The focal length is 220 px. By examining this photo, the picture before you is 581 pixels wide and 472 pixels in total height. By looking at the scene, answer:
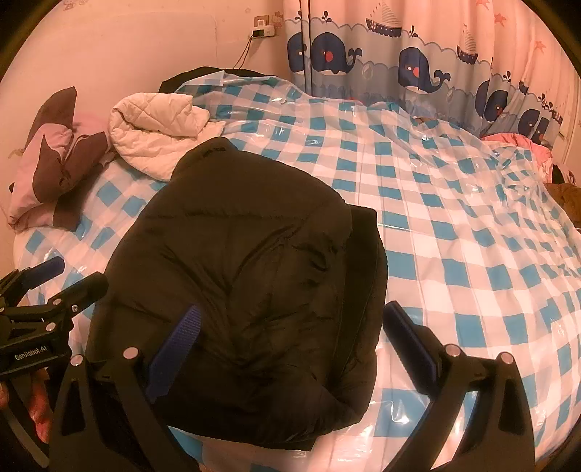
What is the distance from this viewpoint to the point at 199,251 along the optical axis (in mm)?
168

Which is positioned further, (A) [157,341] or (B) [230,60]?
(B) [230,60]

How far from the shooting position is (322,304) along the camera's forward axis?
186mm

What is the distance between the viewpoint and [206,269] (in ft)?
0.53

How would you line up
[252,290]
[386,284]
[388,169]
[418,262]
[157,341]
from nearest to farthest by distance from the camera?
[157,341]
[252,290]
[386,284]
[418,262]
[388,169]

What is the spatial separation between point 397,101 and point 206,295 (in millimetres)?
1077

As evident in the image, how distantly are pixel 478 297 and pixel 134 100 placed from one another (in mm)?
848

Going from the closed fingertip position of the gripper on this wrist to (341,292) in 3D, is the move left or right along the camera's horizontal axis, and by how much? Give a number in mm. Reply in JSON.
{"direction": "right", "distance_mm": 49}

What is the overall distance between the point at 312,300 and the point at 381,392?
0.13 meters

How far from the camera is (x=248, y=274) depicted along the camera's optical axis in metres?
0.16

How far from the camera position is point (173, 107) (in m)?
0.46

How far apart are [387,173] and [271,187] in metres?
0.45

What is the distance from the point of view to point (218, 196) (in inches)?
8.13

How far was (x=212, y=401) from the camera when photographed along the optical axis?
112 millimetres

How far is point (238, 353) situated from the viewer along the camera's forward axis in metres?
0.14

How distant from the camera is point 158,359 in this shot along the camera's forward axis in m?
0.07

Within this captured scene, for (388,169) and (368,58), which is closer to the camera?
(388,169)

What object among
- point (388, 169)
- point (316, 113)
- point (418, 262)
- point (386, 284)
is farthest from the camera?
point (316, 113)

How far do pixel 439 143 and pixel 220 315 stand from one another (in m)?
0.82

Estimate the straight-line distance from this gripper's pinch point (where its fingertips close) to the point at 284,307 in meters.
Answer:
0.03

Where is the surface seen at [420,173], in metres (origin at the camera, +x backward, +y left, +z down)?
(-0.547, -0.375, -0.199)

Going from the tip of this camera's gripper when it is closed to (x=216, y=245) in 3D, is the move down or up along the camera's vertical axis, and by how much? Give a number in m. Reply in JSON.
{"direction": "up", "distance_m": 0.034}

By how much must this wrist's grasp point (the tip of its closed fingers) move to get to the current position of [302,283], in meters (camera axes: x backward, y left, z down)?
(-0.044, -0.009, -0.004)

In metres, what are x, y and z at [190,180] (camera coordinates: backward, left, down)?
(-0.238, 0.117, -0.072)

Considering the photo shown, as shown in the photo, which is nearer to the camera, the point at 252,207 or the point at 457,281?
the point at 252,207

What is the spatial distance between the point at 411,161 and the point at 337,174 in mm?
266

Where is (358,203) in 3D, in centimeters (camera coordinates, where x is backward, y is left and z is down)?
(-44.8, -14.1, -8.0)
